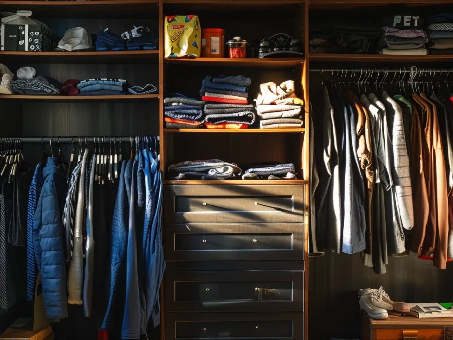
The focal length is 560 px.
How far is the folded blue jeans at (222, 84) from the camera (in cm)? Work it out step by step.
Edge pixels: (202, 80), (249, 84)
True size across the line of sight ≈ 25.2 cm
Size in pixels = sqrt((249 - 202)^2 + (84 - 80)^2) = 47 px
Distance from the camera = focal length * true size / size in pixels = 560 * 25.2 / 47 = 300.3 cm
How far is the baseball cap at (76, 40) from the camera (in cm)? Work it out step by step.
Edge pixels: (56, 49), (93, 46)
True size across the line of sight ≈ 19.6 cm
Size in pixels = sqrt((93 - 56)^2 + (49 - 46)^2) = 37 px
Distance from the camera = focal length * true size / size in pixels = 560 * 19.6 / 37 = 296.6 cm
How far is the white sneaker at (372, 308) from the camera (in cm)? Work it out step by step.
Edge pixels: (360, 297), (385, 318)
True size across the line of sight ≈ 18.1 cm
Size in pixels = sqrt((385 - 360)^2 + (318 - 297)^2) = 33 px
Distance from the camera = focal length * true size / size in pixels = 560 * 18.1 / 33 = 307.2 cm
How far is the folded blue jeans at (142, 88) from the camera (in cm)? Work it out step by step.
Edge pixels: (127, 90), (158, 88)
True size across the line of sight ≈ 16.8 cm
Size in pixels = sqrt((158 - 127)^2 + (90 - 88)^2) = 31 px
Distance from the camera = focal length * true size / size in pixels = 560 * 16.8 / 31 = 303.5 cm
